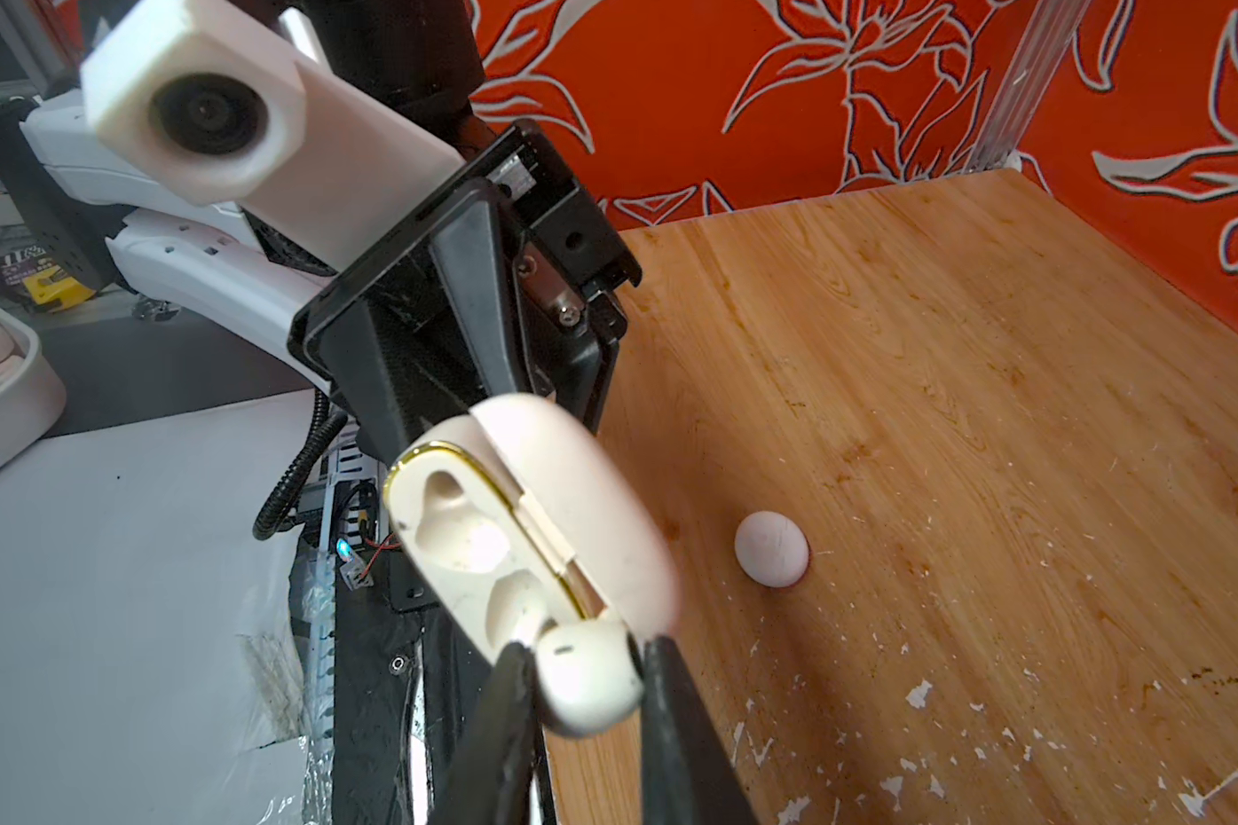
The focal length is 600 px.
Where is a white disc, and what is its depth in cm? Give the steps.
Position in the image: (771, 544)
Opposite edges: (735, 549), (808, 549)
Span in the image = 808 - 735 = 73 px
Real span ~ 4.9 cm
Depth = focal length * real span / span in the image = 600 * 4.9 / 73 = 40.3 cm
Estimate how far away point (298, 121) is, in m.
0.130
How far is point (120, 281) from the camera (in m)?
0.417
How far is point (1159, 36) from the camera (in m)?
0.630
